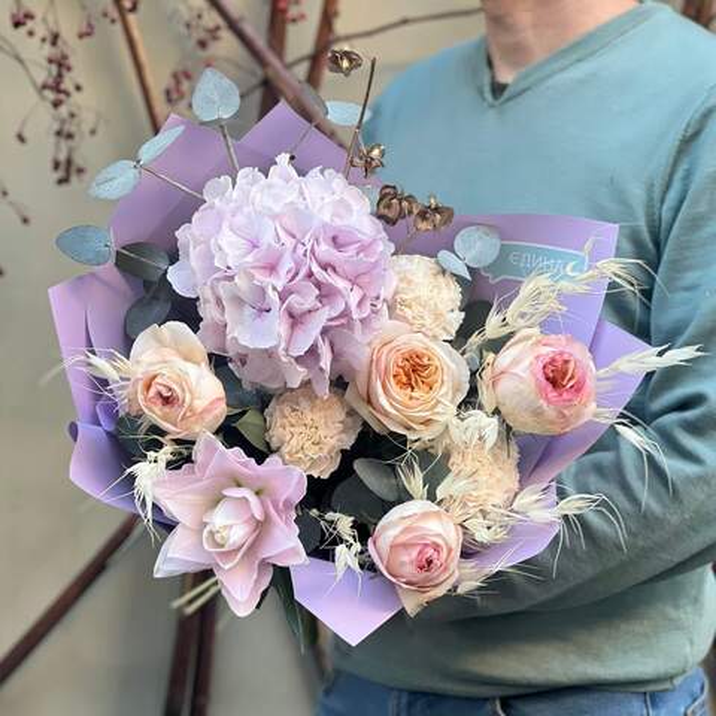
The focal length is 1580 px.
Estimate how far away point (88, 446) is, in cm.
108.7
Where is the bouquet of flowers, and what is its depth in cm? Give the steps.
Pixel: (333, 369)
Endpoints: (55, 288), (655, 454)
Apparent size = √((655 − 55)² + (454 − 288)²) = 623 px
Real size ≈ 42.1 cm
Distance = focal length × real size / apparent size = 1580 × 42.1 / 623 = 106.8 cm
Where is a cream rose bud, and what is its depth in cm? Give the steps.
Pixel: (409, 384)
Endpoints: (346, 393), (469, 376)
Apparent size = √((469 − 346)² + (393 − 376)²) = 124 px
Real size ≈ 8.2 cm
Distance = focal length × real size / apparent size = 1580 × 8.2 / 124 = 104.5 cm
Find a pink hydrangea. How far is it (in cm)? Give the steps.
Pixel: (285, 275)
Endpoints: (246, 170), (324, 394)
Apparent size = √((324 − 246)² + (394 − 170)²) = 237 px
Real size ≈ 15.7 cm
Distance = focal length × real size / apparent size = 1580 × 15.7 / 237 = 104.7 cm
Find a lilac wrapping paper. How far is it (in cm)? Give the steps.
Pixel: (175, 208)
Endpoints: (54, 288), (618, 409)
Apparent size = √((618 − 54)² + (409 − 288)²) = 577 px
Real size ≈ 41.2 cm
Distance = focal length × real size / apparent size = 1580 × 41.2 / 577 = 112.8 cm
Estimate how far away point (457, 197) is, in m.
1.363
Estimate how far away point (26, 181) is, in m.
1.704
